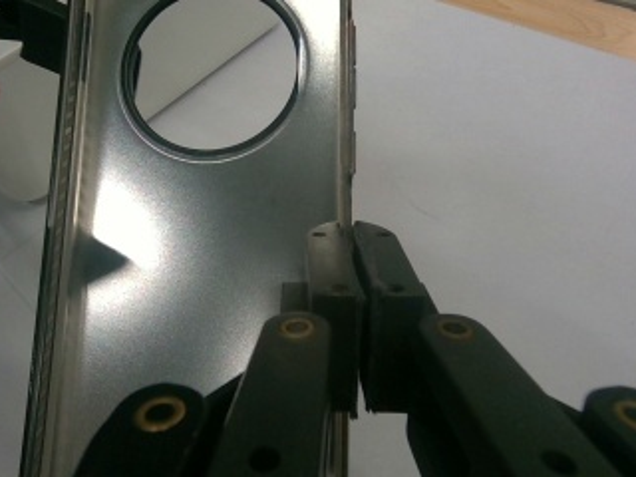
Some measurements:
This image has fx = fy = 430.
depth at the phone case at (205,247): 0.11 meters.
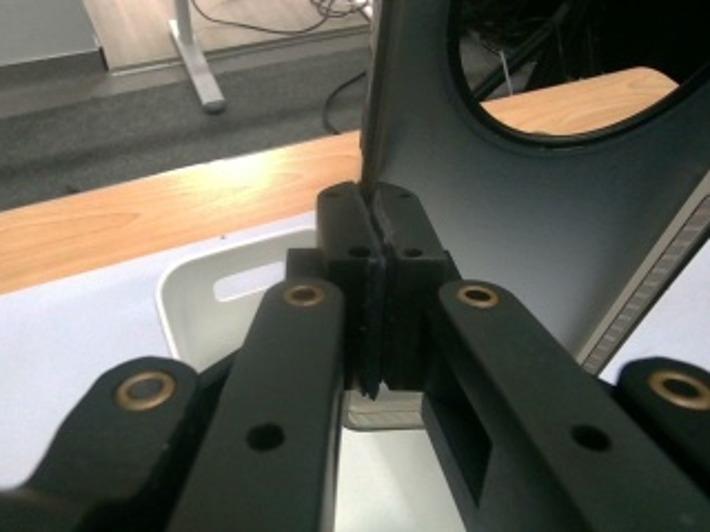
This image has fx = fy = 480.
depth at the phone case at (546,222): 0.15 meters.
